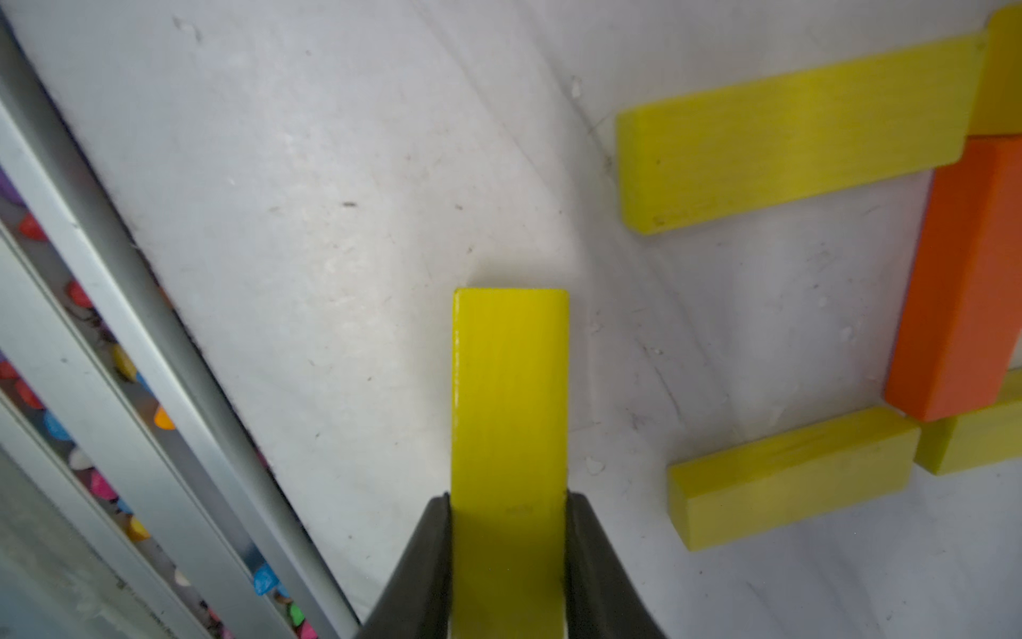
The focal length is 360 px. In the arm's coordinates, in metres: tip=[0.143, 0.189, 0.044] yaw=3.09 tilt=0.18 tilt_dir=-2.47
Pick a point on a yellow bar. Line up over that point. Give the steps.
Yellow bar: at (509, 433)
Going straight down, the gripper lands at: (507, 519)
Error right in the image ≈ 0.000 m
Error up in the image ≈ 0.026 m
Image right, in the arm's axes = (cos(yaw), sin(yaw)) = (cos(3.09), sin(3.09)) = (-0.999, 0.052)
Image up, in the arm's axes = (-sin(yaw), cos(yaw)) = (-0.052, -0.999)
Move = error right × image right + error up × image up = 0.000 × (-0.999, 0.052) + 0.026 × (-0.052, -0.999) = (-0.001, -0.026) m
New position = tip + move = (0.143, 0.189) + (-0.001, -0.026) = (0.142, 0.163) m
Distance to move = √((-0.001)² + (-0.026)²) = 0.026 m
Lined up before moving (within 0.02 m)? 0.026 ≥ 0.02, so no
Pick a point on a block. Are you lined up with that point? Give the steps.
Block: at (839, 462)
Going straight down, the gripper lands at: (507, 519)
Error right in the image ≈ 0.126 m
Error up in the image ≈ -0.012 m (measured parallel to the ground, though from here the point appears above the landing spot)
Image right, in the arm's axes = (cos(yaw), sin(yaw)) = (cos(3.09), sin(3.09)) = (-0.999, 0.052)
Image up, in the arm's axes = (-sin(yaw), cos(yaw)) = (-0.052, -0.999)
Move = error right × image right + error up × image up = 0.126 × (-0.999, 0.052) + (-0.012) × (-0.052, -0.999) = (-0.125, 0.019) m
New position = tip + move = (0.143, 0.189) + (-0.125, 0.019) = (0.018, 0.208) m
Distance to move = √((-0.125)² + 0.019²) = 0.126 m
Lined up (within 0.02 m)? 0.126 ≥ 0.02, so no
